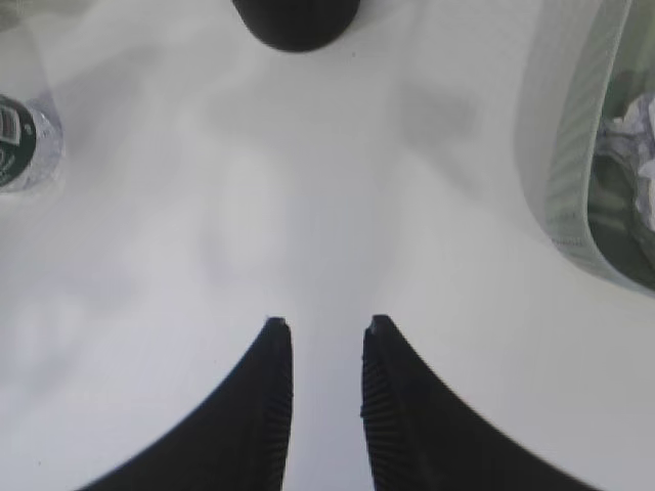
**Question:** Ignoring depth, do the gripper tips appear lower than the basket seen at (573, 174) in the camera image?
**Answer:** Yes.

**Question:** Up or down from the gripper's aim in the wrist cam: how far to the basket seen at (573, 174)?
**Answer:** Up by 0.1 centimetres.

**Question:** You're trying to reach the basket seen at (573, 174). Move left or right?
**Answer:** Right.

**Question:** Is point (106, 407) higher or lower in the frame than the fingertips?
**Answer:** Lower.

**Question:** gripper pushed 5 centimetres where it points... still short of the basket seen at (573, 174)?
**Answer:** Yes.

